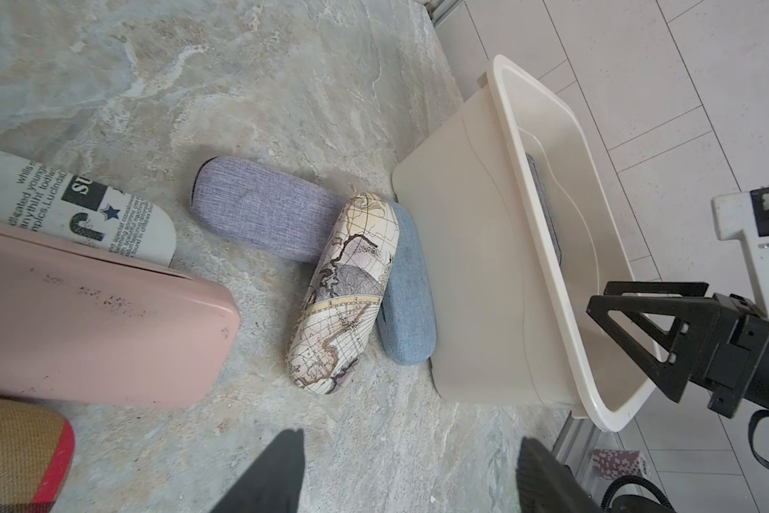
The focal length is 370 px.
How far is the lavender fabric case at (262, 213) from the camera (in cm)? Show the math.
True size ≈ 5.7 cm
Edge pixels: (252, 244), (277, 170)
Size in the image = √((277 − 252)² + (244 − 170)²) = 78 px
Distance = focal length × true size ÷ size in the image = 370 × 5.7 ÷ 78 = 27.0 cm
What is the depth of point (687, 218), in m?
0.535
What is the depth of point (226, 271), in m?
0.277
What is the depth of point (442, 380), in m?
0.378
